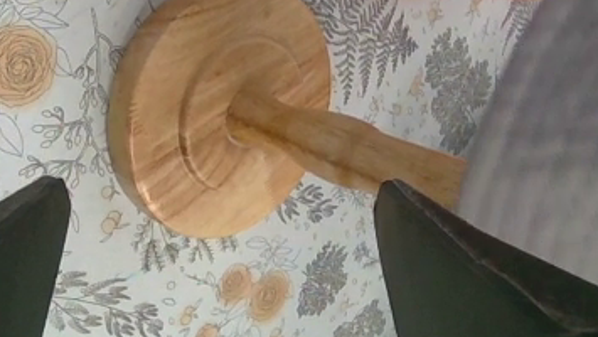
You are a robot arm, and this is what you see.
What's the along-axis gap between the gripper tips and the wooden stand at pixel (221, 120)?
~0.144 m.
